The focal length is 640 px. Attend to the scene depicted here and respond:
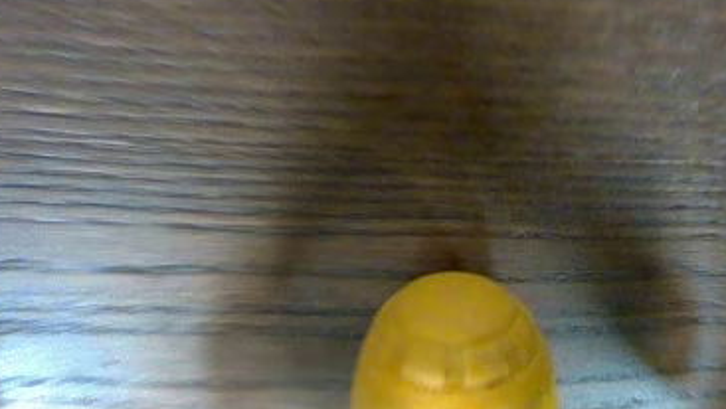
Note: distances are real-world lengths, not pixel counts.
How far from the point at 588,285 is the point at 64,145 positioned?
0.263ft

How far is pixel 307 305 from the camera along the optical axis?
10.2cm

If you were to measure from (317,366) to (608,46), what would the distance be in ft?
0.22

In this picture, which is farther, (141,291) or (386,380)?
(141,291)

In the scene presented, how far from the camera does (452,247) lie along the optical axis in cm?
9.7

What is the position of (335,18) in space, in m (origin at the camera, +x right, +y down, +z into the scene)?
(-0.003, -0.025, 0.089)

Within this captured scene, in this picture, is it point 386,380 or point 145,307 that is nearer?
point 386,380

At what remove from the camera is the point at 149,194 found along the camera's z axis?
100mm

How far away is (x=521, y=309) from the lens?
0.08 meters

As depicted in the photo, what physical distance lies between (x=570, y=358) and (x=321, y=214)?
46 mm

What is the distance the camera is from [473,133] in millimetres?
91

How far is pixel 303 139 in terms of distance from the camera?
95 mm

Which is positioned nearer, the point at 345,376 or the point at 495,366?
the point at 495,366

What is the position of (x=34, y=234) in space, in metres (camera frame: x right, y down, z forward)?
(-0.049, 0.005, 0.104)

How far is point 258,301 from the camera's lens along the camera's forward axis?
10.3 cm

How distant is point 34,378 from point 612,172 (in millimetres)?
99

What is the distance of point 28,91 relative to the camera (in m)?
0.10

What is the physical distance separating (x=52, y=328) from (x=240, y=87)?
5.1 cm

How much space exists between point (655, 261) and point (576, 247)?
0.01 m

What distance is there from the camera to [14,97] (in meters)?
0.10

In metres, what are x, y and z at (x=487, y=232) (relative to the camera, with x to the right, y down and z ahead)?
(0.019, 0.004, 0.095)
